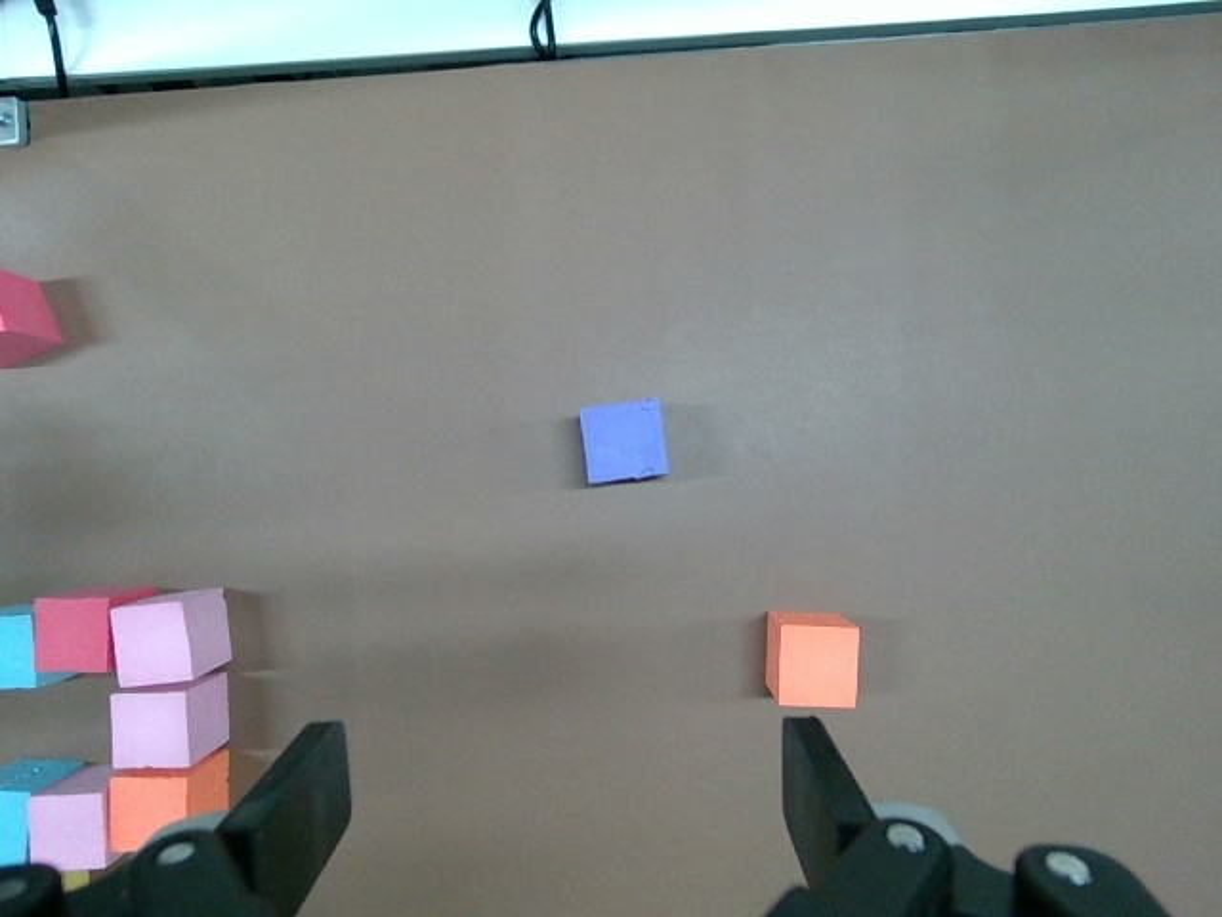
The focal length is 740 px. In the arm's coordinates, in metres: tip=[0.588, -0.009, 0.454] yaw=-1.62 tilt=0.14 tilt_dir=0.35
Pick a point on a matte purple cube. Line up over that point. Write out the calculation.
Matte purple cube: at (621, 434)
Going straight down, the gripper lands at: (628, 541)
Offset right in the image ≈ -0.002 m
Offset up in the image ≈ 0.087 m
Image right, in the arm's axes = (cos(yaw), sin(yaw)) = (cos(-1.62), sin(-1.62)) = (-0.049, -0.999)
Image up, in the arm's axes = (-sin(yaw), cos(yaw)) = (0.999, -0.049)
Move = offset right · image right + offset up · image up = -0.002 · (-0.049, -0.999) + 0.087 · (0.999, -0.049) = (0.087, -0.002) m
New position = tip + move = (0.588, -0.009) + (0.087, -0.002) = (0.675, -0.011) m
Distance to move = √(0.087² + (-0.002)²) = 0.087 m
Lined up to begin with (within 0.02 m)? 0.087 ≥ 0.02, so no
